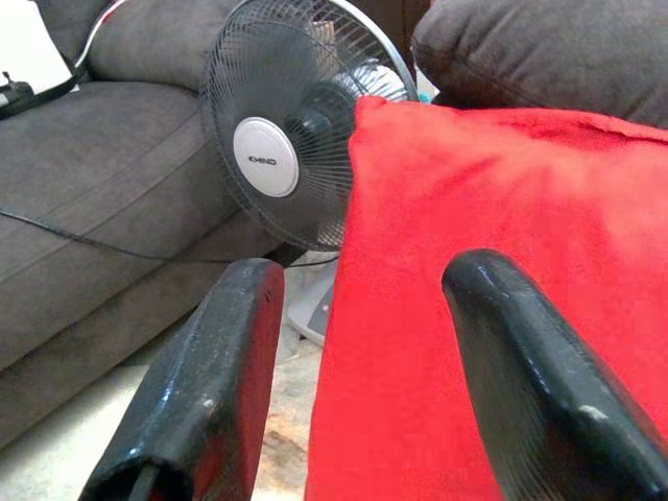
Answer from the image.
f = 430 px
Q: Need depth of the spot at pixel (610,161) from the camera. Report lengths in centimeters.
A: 25.7 centimeters
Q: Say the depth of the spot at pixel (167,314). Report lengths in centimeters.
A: 73.3 centimeters
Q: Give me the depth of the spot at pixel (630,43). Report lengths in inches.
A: 10.7 inches
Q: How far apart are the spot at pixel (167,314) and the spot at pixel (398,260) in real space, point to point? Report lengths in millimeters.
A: 539 millimeters
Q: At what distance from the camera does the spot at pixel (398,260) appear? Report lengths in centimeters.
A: 32.6 centimeters
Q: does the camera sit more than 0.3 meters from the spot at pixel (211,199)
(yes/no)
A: yes
